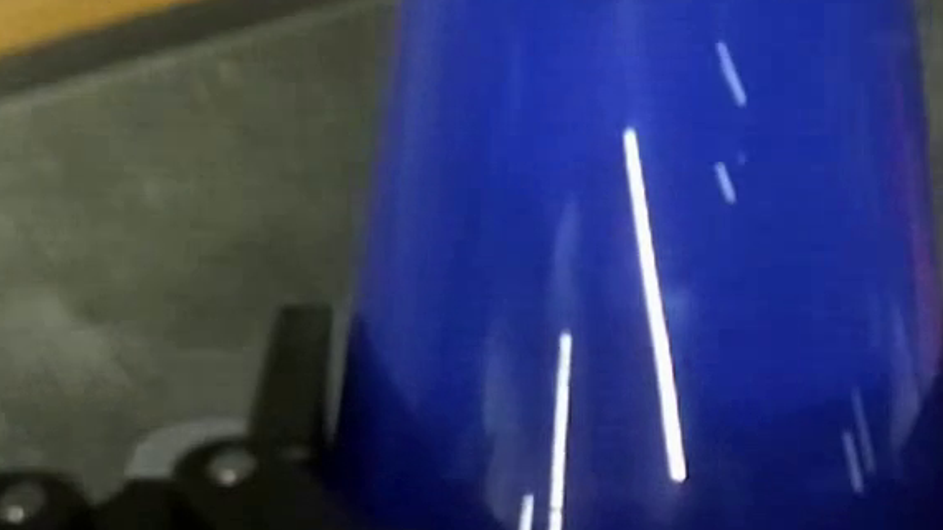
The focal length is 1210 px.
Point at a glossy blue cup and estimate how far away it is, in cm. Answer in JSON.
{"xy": [646, 390], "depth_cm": 12.3}
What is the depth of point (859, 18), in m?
0.140
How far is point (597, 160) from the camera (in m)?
0.131
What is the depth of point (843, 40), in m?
0.138
